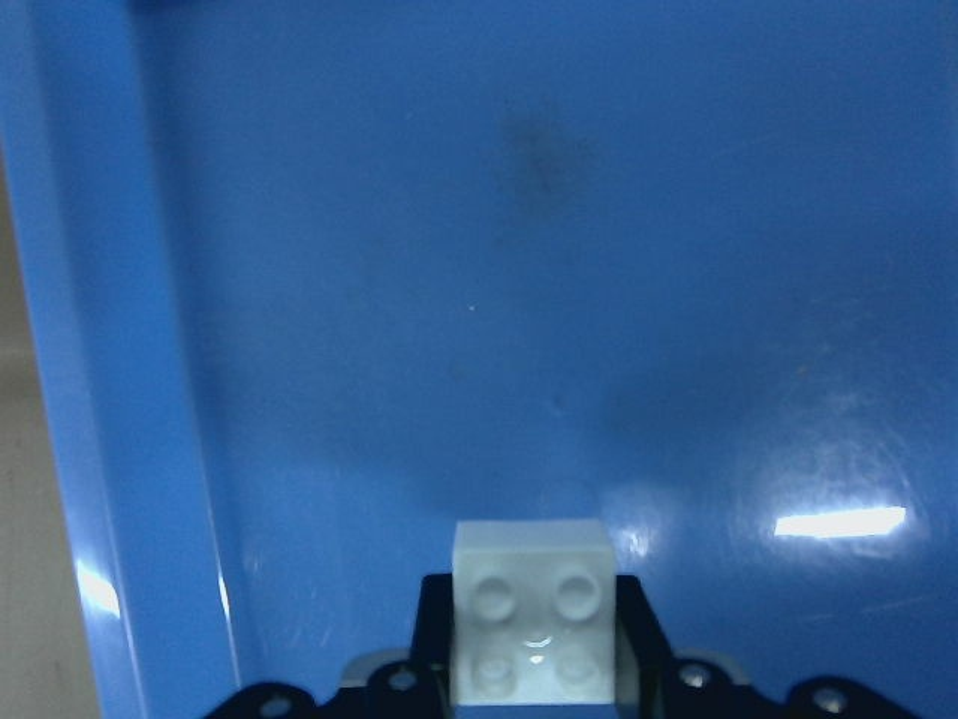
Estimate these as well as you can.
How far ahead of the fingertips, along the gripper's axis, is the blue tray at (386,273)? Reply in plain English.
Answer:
About 0.7 in.
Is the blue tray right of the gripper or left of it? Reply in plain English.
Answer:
Left for the blue tray.
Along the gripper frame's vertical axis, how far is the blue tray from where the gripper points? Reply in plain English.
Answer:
Offset is 3.1 in up.
